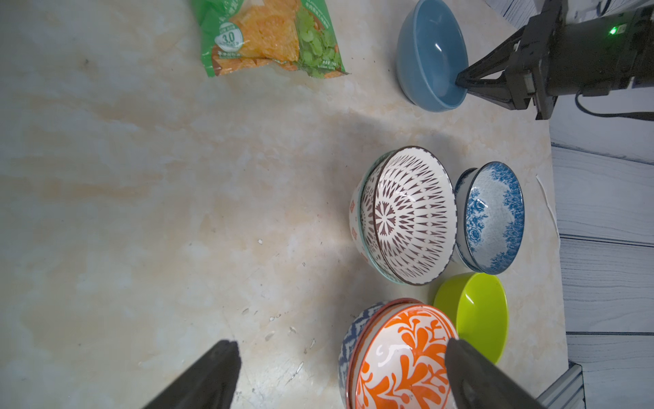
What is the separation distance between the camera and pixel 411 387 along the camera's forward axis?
0.741ft

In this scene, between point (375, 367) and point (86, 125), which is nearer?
point (86, 125)

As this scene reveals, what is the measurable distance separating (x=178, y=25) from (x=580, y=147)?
0.791 m

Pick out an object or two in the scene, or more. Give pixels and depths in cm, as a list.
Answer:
- orange-geometric bowl [353,215]: 19.9 cm
- dark-lattice white bowl [414,215]: 25.0 cm
- lime-green bowl [477,316]: 30.8 cm
- blue-floral bowl [496,215]: 29.1 cm
- orange-scroll bowl [402,353]: 23.4 cm

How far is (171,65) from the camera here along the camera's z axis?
0.174 metres

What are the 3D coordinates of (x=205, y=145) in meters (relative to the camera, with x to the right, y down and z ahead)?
(-0.101, -0.050, 0.182)

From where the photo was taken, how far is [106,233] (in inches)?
5.90

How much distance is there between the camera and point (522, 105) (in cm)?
24.9

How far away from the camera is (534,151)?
51.4cm

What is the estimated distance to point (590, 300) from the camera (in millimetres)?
546

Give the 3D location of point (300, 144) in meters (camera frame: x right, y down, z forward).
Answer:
(-0.031, -0.062, 0.223)

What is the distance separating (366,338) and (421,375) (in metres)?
0.100

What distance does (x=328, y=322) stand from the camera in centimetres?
22.6

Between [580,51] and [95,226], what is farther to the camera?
[580,51]

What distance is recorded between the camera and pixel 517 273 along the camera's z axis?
16.90 inches

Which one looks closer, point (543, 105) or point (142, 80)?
point (142, 80)

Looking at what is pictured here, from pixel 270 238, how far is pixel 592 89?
311 mm

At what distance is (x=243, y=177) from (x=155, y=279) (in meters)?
0.094
